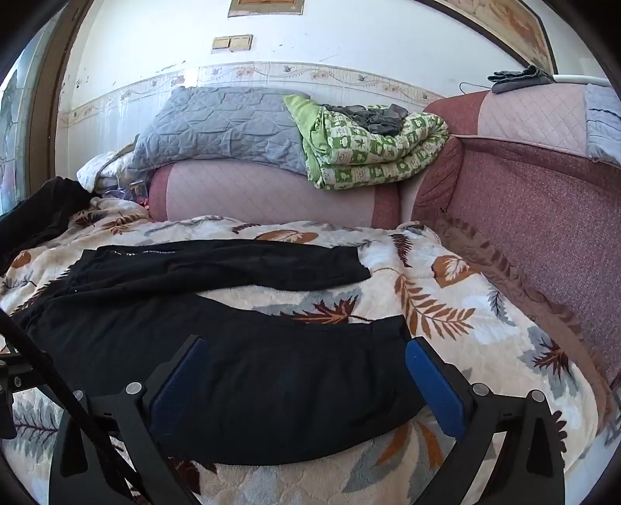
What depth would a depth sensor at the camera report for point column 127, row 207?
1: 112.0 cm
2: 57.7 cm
2: 57.7 cm

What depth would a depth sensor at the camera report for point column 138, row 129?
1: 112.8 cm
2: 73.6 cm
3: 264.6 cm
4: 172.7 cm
2: 73.6 cm

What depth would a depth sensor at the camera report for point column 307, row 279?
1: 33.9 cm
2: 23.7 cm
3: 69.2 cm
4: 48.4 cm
1: 33.9 cm

